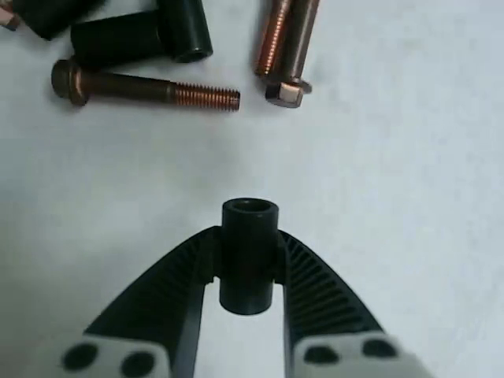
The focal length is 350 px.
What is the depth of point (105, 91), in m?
0.146
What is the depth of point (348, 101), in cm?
15.5
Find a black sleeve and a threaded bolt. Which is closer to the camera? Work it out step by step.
Black sleeve: at (249, 257), depth ≈ 12.2 cm
Threaded bolt: at (145, 87), depth ≈ 14.5 cm
Compare the depths: 12.2 < 14.5
Answer: black sleeve
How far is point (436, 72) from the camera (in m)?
0.154
